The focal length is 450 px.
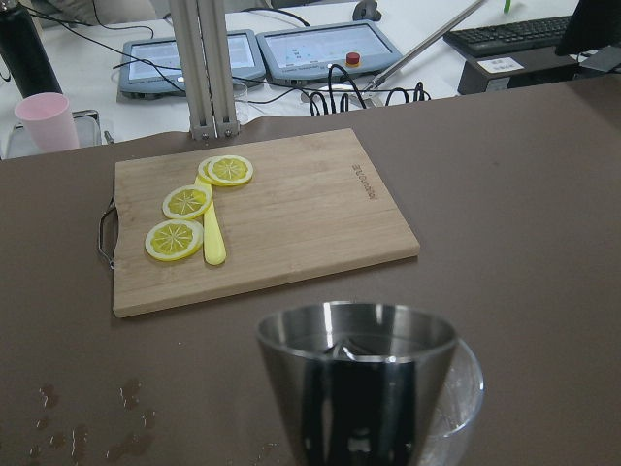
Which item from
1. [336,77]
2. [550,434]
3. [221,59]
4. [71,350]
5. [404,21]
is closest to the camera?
[550,434]

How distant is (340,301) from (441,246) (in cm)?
14.4

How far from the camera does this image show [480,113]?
716mm

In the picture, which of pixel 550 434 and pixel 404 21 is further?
pixel 404 21

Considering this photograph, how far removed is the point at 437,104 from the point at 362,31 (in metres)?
0.462

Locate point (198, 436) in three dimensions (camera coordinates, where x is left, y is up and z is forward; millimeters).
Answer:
(95, -169, 379)

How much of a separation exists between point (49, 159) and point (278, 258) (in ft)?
1.230

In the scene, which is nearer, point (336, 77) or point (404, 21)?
point (336, 77)

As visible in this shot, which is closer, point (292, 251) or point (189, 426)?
point (189, 426)

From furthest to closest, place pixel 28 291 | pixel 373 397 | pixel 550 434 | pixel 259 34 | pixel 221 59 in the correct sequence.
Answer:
pixel 259 34
pixel 221 59
pixel 28 291
pixel 550 434
pixel 373 397

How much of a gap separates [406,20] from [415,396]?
120.0cm

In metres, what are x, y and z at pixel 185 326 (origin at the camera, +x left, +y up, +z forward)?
(0.124, -0.090, 0.448)

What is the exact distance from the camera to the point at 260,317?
0.457 metres

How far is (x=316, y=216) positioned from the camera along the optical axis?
53.2 cm

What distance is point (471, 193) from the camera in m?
0.586

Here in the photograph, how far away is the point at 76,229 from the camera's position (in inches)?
21.01

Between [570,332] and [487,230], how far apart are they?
0.146m

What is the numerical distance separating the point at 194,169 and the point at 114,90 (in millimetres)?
492

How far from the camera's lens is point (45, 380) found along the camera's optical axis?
1.341ft

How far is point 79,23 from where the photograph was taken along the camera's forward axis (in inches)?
45.73

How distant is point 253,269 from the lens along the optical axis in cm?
47.7

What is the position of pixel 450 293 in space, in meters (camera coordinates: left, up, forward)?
(-0.148, -0.062, 0.480)

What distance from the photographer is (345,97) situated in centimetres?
76.6
